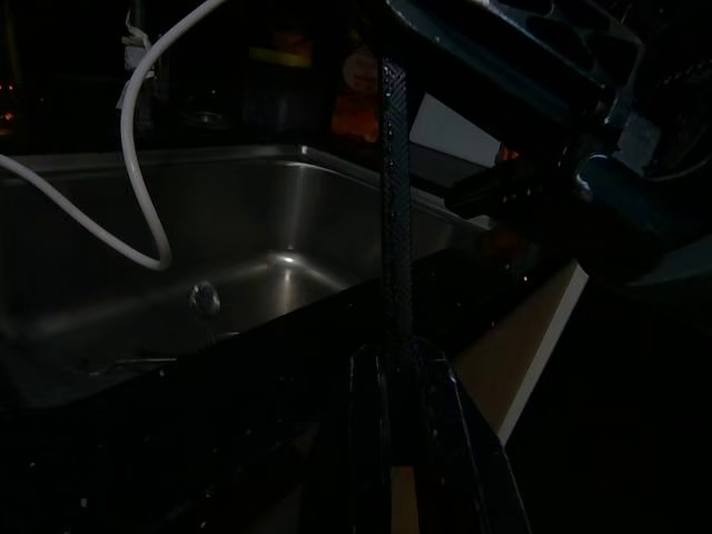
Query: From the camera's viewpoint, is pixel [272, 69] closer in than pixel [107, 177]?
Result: No
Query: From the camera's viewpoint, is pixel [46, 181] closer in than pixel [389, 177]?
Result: No
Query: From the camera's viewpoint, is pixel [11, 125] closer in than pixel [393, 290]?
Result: No
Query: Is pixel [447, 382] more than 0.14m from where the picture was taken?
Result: No
